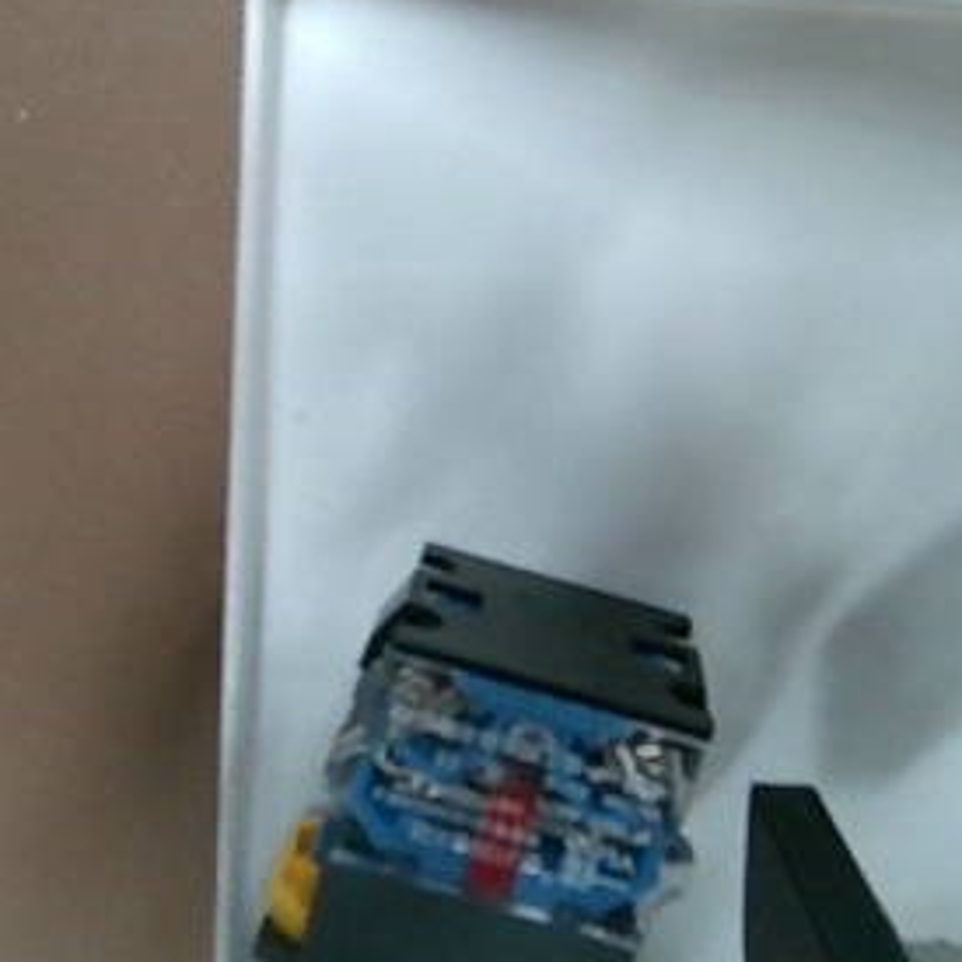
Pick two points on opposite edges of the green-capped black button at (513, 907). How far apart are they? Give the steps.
True size ≈ 3.9 cm
Edge pixels: (298, 823), (633, 954)
Size in the image = sqrt((633 - 298)^2 + (954 - 823)^2) = 360 px
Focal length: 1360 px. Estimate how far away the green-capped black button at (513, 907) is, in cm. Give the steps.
Distance from the camera = focal length * true size / size in the image = 1360 * 3.9 / 360 = 14.7 cm
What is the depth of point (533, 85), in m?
0.215
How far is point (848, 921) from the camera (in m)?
0.118
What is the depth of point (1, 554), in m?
0.251
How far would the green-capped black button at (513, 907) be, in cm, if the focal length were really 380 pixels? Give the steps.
Distance from the camera = focal length * true size / size in the image = 380 * 3.9 / 360 = 4.1 cm
